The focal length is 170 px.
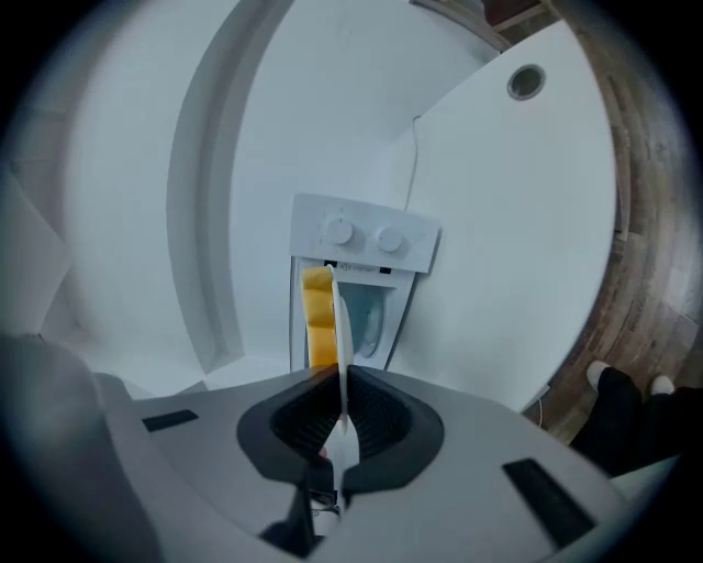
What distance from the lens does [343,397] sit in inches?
3.83

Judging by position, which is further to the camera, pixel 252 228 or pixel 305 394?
pixel 252 228

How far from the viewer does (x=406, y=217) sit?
0.25m

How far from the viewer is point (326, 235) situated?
0.787ft

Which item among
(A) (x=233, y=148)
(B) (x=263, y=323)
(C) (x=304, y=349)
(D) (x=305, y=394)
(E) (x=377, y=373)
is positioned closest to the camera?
(D) (x=305, y=394)

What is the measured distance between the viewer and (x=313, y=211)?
0.23 m

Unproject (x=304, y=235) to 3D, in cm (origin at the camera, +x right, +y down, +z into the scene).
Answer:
(-6.9, -6.9, 23.8)

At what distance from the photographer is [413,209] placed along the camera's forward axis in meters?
0.38

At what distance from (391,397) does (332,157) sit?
65.6 centimetres

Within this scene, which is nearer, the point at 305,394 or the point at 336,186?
the point at 305,394

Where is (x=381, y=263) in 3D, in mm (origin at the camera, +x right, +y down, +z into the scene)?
(52, -31, 273)

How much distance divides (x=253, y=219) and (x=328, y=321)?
0.60m

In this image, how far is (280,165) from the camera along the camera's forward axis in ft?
1.59

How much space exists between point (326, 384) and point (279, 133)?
0.72m

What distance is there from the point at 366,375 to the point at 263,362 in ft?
2.82

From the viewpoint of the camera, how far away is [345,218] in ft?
0.78

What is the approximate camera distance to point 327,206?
0.751 feet

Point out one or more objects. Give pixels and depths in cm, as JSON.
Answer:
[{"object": "yellow food", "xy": [320, 313], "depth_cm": 11.4}, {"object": "control panel", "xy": [361, 234], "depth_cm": 25.0}]
